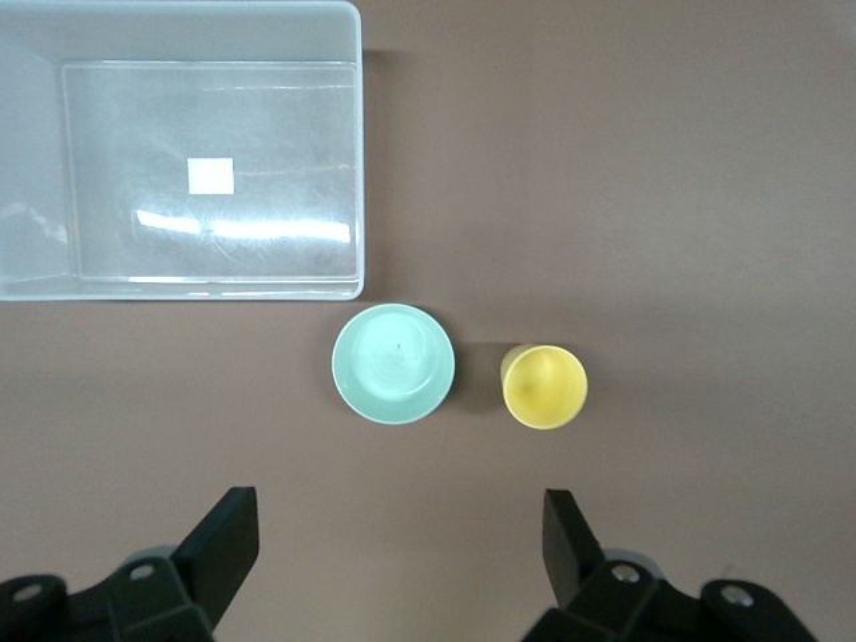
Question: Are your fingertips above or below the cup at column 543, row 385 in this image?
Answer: below

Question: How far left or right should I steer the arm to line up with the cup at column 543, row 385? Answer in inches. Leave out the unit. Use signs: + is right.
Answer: +4.9

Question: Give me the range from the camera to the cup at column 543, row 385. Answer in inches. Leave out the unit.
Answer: 20.9

